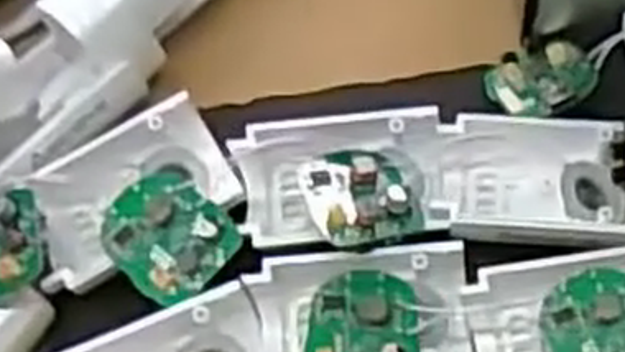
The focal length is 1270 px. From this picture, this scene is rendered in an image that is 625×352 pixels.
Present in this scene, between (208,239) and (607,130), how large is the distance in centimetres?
11.3

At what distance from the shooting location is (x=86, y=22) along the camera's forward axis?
363mm

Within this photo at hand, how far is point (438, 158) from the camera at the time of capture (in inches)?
14.18

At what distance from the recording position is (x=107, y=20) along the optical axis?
365mm

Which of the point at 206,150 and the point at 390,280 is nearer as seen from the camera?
the point at 390,280

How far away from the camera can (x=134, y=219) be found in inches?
13.56

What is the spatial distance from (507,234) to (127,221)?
10.1 centimetres

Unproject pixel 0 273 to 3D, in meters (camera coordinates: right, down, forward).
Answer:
(-0.081, 0.025, 0.342)

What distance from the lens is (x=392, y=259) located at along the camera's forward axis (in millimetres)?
333

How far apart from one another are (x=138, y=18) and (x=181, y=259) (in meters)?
0.07

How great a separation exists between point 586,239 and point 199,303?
0.10 meters

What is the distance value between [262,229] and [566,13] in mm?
109

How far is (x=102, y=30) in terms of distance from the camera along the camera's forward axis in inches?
14.38

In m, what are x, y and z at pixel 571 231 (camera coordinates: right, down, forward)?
(0.069, 0.015, 0.337)

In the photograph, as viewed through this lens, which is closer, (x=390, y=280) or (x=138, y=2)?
(x=390, y=280)

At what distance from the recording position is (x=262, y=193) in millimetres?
362

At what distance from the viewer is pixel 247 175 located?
36.1cm

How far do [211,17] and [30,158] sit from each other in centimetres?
7.5

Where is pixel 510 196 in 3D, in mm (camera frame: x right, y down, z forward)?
(56, 6, 356)

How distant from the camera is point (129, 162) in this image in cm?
36.2
